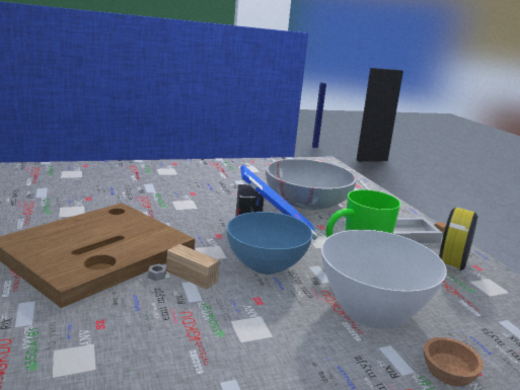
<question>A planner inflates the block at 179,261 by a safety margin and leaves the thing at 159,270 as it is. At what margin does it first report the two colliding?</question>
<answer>0.4 centimeters</answer>
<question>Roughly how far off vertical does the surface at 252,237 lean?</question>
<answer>37°</answer>
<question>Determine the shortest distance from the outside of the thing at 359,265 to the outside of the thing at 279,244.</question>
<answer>2.8 centimeters</answer>
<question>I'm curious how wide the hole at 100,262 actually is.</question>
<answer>3.5 centimeters</answer>
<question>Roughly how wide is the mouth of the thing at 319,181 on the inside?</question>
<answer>15.3 centimeters</answer>
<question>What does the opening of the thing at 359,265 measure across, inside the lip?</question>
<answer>13.9 centimeters</answer>
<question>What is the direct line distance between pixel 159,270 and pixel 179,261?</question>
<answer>3.1 centimeters</answer>
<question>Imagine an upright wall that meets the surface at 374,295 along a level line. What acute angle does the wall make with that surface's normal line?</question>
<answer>74°</answer>
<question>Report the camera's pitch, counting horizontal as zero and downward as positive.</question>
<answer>21°</answer>
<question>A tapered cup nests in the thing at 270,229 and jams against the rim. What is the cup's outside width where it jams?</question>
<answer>10.8 centimeters</answer>
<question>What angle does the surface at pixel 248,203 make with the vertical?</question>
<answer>1°</answer>
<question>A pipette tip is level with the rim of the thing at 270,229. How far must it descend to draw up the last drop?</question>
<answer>5.1 centimeters</answer>
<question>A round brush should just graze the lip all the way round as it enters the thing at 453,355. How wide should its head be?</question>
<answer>4.8 centimeters</answer>
